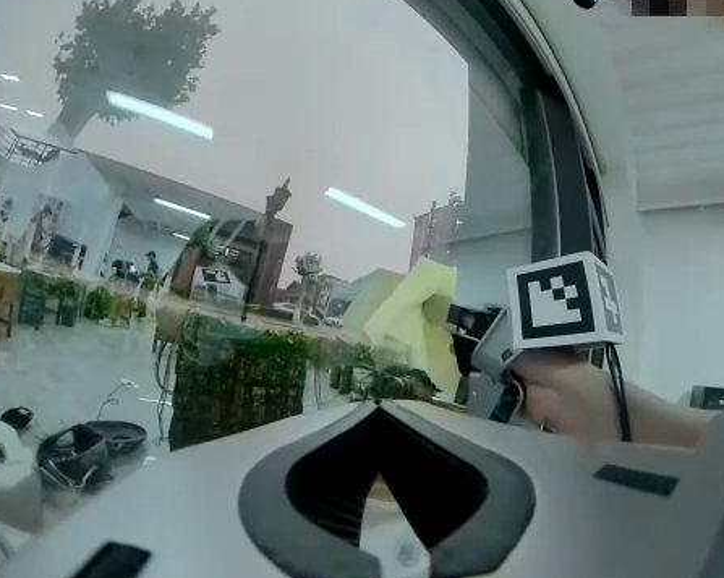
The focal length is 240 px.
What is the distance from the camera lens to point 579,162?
712mm

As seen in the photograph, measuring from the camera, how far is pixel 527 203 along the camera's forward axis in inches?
34.43

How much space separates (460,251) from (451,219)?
10.5 cm

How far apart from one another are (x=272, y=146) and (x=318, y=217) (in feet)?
0.58

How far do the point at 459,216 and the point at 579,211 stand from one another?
50.3 cm

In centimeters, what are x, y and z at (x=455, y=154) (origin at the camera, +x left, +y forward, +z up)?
(-30.6, 70.8, 44.3)

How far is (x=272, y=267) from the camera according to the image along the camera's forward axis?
0.46 meters

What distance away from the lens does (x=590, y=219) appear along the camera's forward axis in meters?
0.67

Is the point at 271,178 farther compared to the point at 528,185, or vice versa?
the point at 528,185

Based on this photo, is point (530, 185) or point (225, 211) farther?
point (530, 185)

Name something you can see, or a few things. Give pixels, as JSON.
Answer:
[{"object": "cloth", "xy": [410, 318]}]

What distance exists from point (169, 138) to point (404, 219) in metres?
0.55

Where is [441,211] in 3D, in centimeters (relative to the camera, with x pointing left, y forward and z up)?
(-23.4, 68.1, 23.1)

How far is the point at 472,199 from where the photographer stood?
2.443ft

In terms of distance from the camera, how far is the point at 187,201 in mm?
374

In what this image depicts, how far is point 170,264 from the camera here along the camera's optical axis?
0.36 m

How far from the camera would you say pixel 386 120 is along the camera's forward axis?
0.57 meters

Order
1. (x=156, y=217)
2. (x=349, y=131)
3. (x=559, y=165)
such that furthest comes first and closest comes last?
1. (x=559, y=165)
2. (x=349, y=131)
3. (x=156, y=217)
